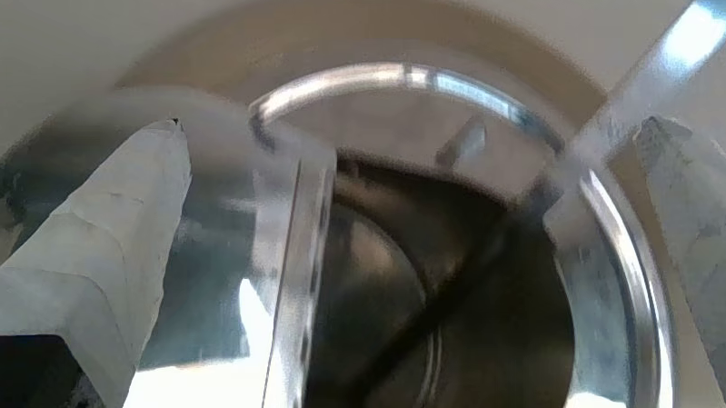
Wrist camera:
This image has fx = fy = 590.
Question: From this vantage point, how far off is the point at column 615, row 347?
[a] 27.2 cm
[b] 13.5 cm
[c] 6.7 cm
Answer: a

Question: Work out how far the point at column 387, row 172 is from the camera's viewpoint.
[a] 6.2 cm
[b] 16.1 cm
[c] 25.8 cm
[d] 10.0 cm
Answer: c

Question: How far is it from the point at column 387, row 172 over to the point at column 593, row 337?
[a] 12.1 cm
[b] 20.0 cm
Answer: a

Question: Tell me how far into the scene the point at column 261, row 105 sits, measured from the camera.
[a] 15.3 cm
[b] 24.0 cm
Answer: b

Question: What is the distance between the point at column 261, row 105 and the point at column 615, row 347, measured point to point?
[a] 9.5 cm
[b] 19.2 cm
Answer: b

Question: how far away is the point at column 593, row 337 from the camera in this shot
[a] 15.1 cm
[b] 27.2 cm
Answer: b

